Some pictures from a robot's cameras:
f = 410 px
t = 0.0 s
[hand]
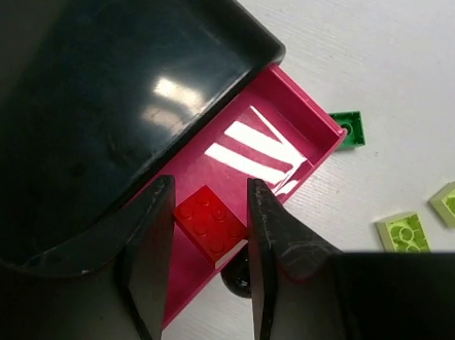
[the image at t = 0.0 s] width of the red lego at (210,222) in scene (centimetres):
2
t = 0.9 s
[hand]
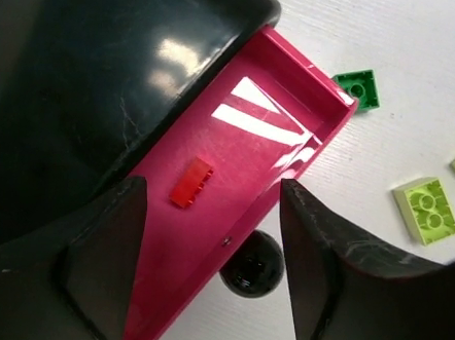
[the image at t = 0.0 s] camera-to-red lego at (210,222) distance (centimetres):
14
